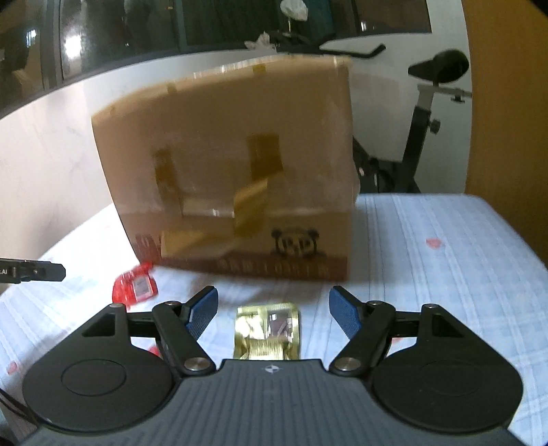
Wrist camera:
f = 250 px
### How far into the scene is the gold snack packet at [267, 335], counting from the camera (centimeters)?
20.8 cm, roughly.

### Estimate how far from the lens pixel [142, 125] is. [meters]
Estimated at 0.223 m.

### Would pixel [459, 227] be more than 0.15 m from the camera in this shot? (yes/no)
Yes.

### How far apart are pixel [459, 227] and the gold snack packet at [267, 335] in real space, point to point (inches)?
Around 12.4 in, point to point.

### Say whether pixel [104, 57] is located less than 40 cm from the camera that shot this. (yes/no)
No.

